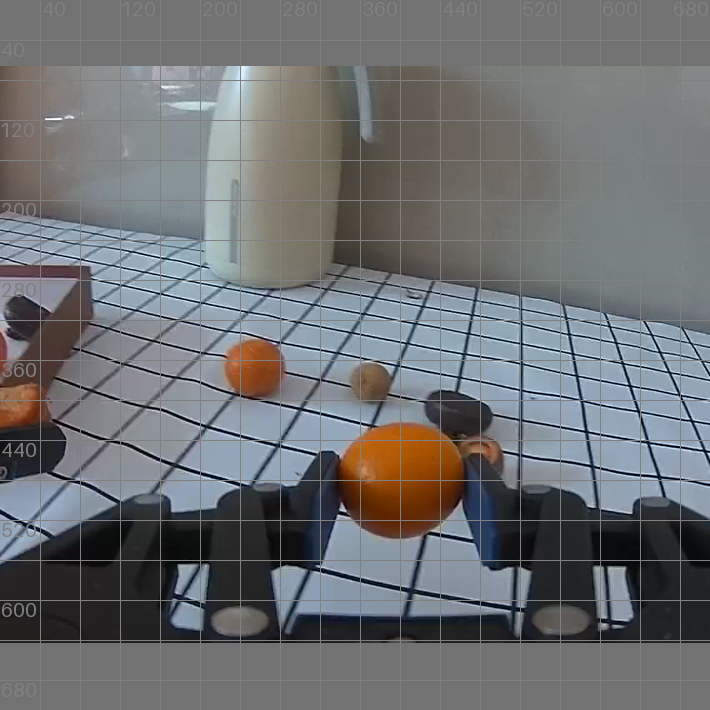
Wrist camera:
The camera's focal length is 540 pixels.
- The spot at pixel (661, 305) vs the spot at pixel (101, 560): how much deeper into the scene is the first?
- 0.472 m
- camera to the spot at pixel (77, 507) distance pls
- 0.257 m
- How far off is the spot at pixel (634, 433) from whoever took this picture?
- 0.356 m
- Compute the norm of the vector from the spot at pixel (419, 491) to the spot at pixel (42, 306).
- 0.420 m
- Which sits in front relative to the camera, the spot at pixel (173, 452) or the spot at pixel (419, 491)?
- The spot at pixel (419, 491)
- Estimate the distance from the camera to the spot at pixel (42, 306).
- 0.425 m
